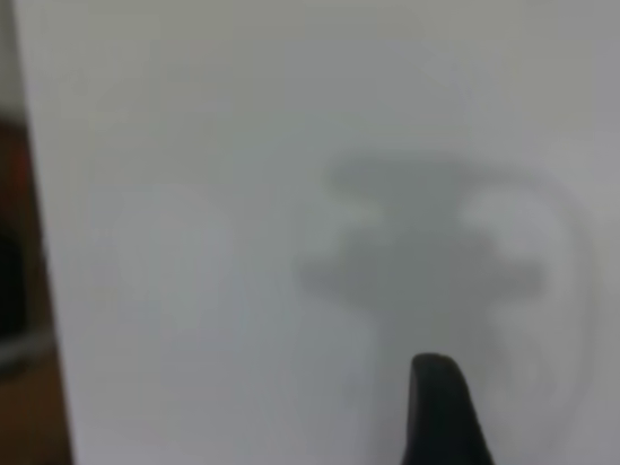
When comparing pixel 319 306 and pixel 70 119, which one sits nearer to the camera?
pixel 319 306

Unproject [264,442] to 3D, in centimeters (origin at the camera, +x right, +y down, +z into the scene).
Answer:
(-3.6, 16.8, 54.9)

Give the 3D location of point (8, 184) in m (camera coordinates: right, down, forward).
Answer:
(-0.736, -0.117, 1.710)

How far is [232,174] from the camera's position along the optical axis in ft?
1.78

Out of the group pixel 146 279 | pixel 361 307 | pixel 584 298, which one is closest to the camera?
pixel 584 298

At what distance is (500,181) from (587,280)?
0.09 metres

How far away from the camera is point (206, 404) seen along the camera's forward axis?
55.9 cm

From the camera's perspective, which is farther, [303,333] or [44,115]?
[44,115]

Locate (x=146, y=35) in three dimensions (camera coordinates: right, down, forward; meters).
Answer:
(-0.129, -0.156, 0.554)

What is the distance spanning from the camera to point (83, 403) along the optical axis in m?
0.58

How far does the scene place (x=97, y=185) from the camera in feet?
1.87

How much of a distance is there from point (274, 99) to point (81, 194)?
18.1 centimetres

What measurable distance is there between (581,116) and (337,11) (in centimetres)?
19.0

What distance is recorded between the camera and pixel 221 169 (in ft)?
1.79

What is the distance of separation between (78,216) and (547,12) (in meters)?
0.39

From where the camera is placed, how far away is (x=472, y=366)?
508mm

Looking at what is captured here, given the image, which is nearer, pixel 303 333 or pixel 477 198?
pixel 477 198

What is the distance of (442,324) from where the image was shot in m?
0.51

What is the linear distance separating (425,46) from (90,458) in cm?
43.0

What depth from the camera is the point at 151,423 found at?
571mm

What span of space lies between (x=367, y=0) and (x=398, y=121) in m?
0.09

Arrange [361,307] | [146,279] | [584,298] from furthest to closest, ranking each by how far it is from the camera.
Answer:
[146,279], [361,307], [584,298]

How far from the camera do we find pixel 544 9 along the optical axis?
0.49 meters
